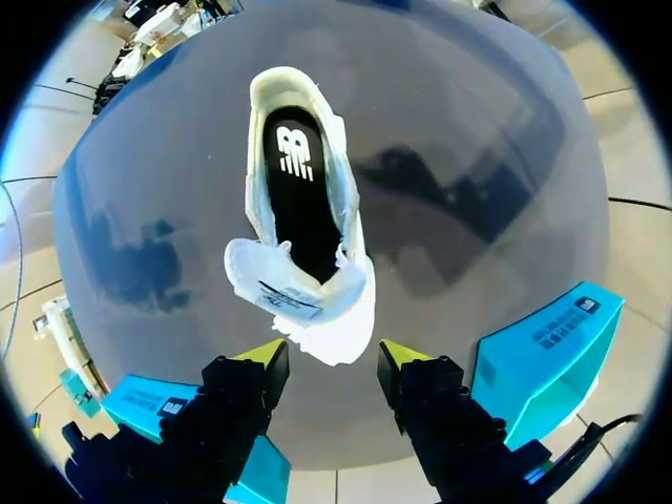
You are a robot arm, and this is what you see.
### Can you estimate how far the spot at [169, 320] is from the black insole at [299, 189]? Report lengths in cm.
29.8 cm

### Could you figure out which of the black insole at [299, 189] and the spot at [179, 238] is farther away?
the spot at [179, 238]

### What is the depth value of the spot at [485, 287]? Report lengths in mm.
257 mm

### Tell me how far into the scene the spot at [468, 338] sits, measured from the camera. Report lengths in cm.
27.3 cm

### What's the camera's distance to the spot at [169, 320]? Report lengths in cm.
27.7 cm

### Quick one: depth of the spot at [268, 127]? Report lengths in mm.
174 mm

